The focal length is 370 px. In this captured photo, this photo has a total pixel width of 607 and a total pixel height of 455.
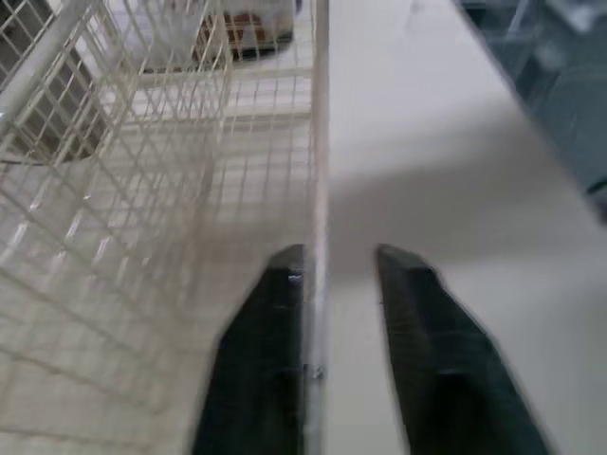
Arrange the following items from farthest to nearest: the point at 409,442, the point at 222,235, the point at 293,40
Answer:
the point at 293,40 > the point at 222,235 > the point at 409,442

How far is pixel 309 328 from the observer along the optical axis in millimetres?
71

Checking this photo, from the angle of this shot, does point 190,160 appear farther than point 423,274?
Yes

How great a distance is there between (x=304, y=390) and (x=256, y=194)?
0.18 m

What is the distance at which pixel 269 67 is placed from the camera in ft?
1.02

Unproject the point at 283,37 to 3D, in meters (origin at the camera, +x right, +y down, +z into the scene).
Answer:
(-0.019, -0.163, 0.316)

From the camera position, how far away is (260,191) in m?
0.24

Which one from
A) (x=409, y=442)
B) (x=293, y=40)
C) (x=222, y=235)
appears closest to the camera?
(x=409, y=442)

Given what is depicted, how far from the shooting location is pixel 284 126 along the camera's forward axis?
0.889ft

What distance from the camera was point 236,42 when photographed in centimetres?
30.2

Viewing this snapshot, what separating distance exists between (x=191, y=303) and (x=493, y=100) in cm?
25.7

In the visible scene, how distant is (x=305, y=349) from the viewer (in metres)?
0.07

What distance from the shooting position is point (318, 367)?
0.226 ft

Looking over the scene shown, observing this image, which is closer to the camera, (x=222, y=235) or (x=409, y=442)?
(x=409, y=442)

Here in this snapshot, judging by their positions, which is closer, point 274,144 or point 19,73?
point 19,73

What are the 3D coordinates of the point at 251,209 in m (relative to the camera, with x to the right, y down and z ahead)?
(-0.033, -0.011, 0.232)

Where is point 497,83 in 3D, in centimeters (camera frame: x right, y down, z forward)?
(15.1, -11.3, 29.0)

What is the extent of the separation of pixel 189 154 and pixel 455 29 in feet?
0.87

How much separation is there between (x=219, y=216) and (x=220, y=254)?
0.091ft

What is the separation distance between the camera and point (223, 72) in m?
0.29

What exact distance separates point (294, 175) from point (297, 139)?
0.03 metres

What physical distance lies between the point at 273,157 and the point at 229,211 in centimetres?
5.1

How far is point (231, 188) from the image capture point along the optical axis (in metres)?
0.24
